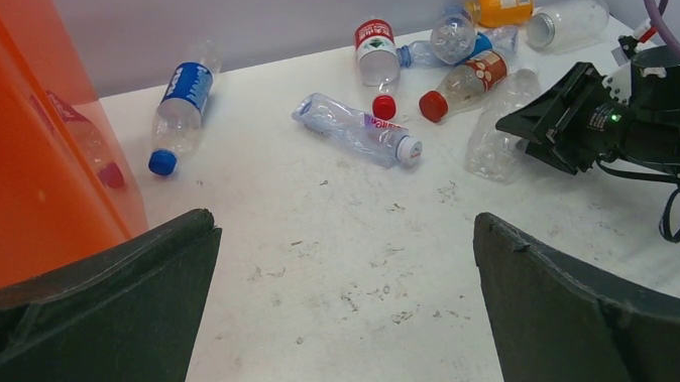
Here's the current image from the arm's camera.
the red-labelled bottle at (474, 78) width (real) (centimetres): 5.7
the red-labelled bottle at (474, 78) tip-to-tip length (centimetres): 14.7
more distant: the white cap at (409, 149) or the red-labelled bottle at (474, 78): red-labelled bottle
the red cap at (433, 103) distance to camera (centimetres): 60.2
true width of the blue-capped bottle at (177, 123) (centimetres): 5.1
